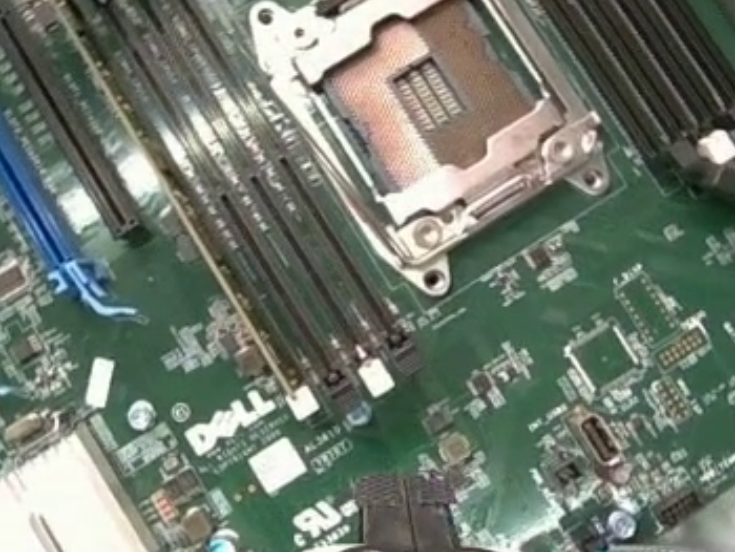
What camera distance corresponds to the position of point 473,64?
245 mm

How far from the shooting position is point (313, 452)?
240mm

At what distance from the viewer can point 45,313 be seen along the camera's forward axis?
0.796ft

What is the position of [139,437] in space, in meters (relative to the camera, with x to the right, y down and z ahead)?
(-0.066, 0.047, 0.240)

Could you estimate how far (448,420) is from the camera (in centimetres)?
23.9

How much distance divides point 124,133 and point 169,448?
94mm

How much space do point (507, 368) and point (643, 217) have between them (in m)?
0.061

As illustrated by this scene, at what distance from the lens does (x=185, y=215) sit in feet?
0.769

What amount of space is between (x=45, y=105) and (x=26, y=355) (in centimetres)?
7.3

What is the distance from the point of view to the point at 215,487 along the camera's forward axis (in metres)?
0.239

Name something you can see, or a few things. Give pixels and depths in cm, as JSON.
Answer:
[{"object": "motherboard", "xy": [574, 347], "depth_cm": 24.2}]

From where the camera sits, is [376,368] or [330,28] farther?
[330,28]

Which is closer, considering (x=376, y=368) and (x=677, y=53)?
(x=376, y=368)

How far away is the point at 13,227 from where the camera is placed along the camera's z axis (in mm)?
244

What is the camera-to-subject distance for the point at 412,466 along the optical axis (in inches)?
9.43

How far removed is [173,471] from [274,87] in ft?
0.383

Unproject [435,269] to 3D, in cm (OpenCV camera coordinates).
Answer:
(2.0, -0.2, 24.3)
